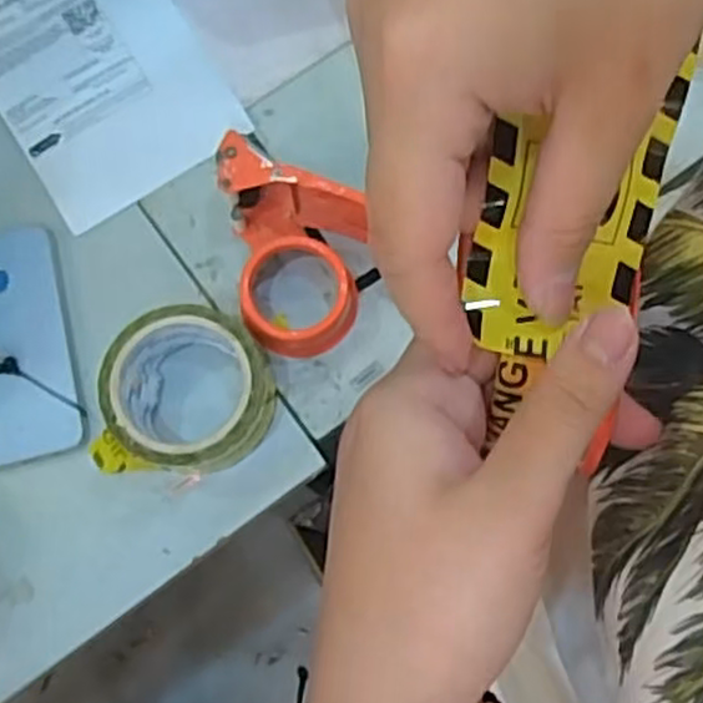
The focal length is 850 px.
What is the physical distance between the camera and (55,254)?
23.95 inches

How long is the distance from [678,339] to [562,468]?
0.077m

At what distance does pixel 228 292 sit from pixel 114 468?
144mm

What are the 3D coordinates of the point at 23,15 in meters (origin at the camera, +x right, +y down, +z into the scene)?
(-0.234, -0.240, 0.653)

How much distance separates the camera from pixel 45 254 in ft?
1.994

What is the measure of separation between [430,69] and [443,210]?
0.031 m

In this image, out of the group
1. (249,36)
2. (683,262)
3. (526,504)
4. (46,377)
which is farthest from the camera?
(249,36)

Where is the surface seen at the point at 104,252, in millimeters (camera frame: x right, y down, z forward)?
(-169, -67, 609)

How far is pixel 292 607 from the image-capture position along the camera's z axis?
1.255 meters

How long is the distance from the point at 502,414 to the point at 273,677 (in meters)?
1.099

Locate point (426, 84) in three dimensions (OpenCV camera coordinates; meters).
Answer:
(0.016, -0.054, 0.175)

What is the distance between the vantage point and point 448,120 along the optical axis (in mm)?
179

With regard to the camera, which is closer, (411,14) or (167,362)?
(411,14)

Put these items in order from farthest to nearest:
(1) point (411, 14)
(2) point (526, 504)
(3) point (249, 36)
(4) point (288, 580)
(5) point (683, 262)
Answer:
(4) point (288, 580) → (3) point (249, 36) → (5) point (683, 262) → (2) point (526, 504) → (1) point (411, 14)

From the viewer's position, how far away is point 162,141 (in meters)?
0.620

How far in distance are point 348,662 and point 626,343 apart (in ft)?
0.342

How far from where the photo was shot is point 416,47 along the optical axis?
0.172 meters

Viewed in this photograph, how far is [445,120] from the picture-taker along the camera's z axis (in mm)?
179

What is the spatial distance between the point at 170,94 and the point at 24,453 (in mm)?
267

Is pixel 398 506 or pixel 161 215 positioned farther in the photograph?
pixel 161 215

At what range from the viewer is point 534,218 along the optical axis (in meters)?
0.208

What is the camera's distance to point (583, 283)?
0.754 feet

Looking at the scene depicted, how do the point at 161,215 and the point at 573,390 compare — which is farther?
the point at 161,215
